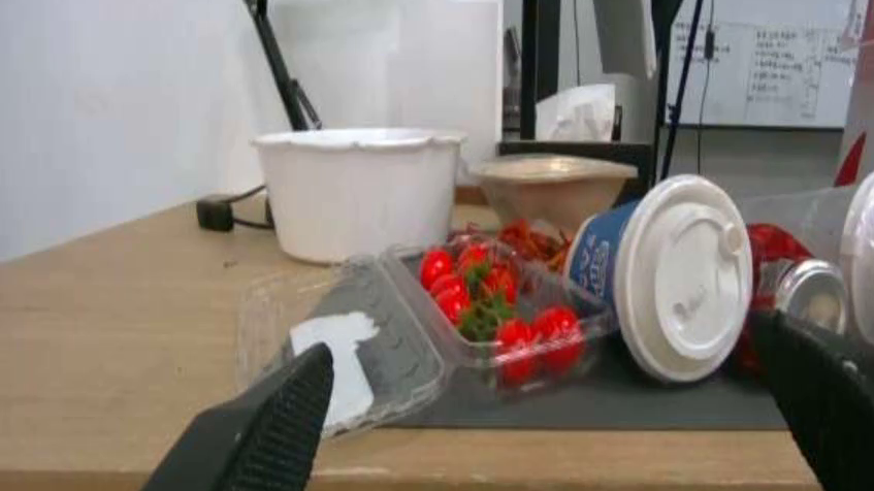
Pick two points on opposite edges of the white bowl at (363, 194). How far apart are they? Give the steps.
Real span ≈ 18.1 cm
Edge pixels: (270, 199), (454, 190)
Span in pixels = √((454 − 270)² + (199 − 190)²) = 184 px
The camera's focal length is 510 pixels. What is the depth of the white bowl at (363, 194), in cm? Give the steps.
Distance = focal length × real span / span in pixels = 510 × 18.1 / 184 = 50.2 cm
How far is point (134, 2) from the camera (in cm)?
77.1
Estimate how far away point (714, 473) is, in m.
0.22
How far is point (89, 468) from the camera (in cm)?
21.8
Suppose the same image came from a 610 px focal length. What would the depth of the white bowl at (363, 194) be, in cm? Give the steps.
Distance = focal length × real span / span in pixels = 610 × 18.1 / 184 = 60.0 cm
